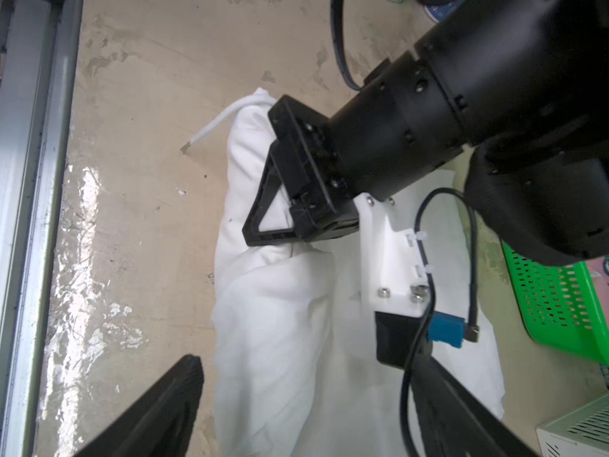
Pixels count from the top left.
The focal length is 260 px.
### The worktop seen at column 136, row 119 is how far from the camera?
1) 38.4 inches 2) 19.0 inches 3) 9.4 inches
3

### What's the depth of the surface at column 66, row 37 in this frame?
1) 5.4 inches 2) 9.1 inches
2

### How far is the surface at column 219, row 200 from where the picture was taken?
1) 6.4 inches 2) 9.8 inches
2

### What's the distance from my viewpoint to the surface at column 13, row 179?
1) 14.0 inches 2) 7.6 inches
2

